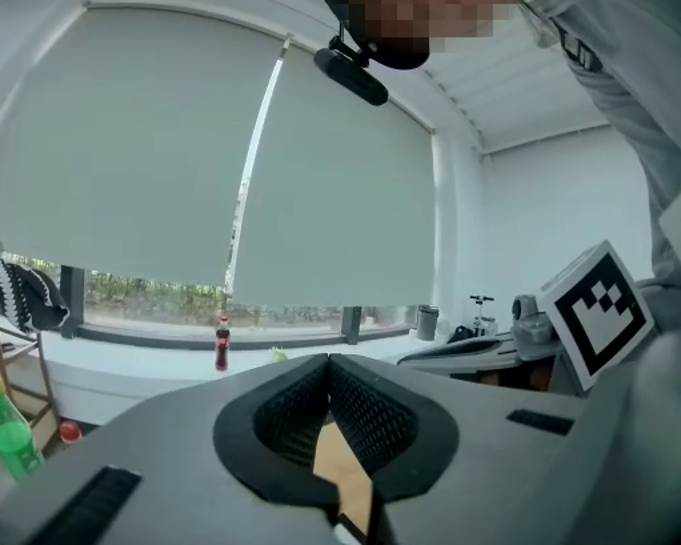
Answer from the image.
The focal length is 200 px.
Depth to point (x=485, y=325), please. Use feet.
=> Point (x=485, y=325) sits about 6.1 feet away.
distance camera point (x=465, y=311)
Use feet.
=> 6.6 feet, roughly.
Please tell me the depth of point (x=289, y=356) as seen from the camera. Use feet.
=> 3.6 feet or so.
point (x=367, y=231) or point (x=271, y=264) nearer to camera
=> I'd say point (x=271, y=264).
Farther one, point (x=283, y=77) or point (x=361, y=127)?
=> That would be point (x=361, y=127).
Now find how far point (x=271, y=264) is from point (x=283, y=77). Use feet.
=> Estimated: 4.2 feet.
